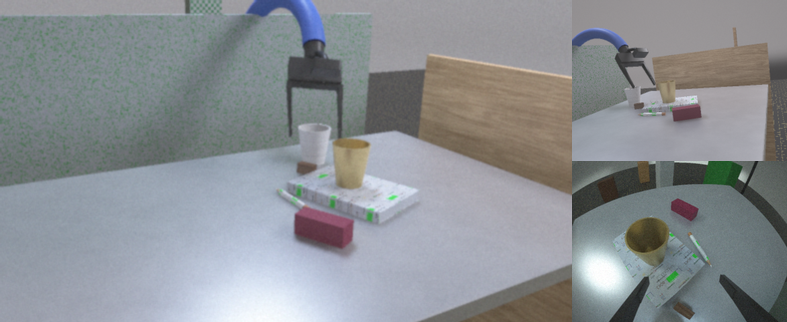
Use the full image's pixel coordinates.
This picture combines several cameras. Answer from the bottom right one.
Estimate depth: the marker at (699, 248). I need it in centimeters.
roughly 25 cm
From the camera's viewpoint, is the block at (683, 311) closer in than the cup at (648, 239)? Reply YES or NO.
YES
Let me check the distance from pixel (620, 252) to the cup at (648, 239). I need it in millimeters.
roughly 88 mm
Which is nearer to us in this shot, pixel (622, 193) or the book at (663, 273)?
the book at (663, 273)
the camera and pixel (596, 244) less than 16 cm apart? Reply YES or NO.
NO
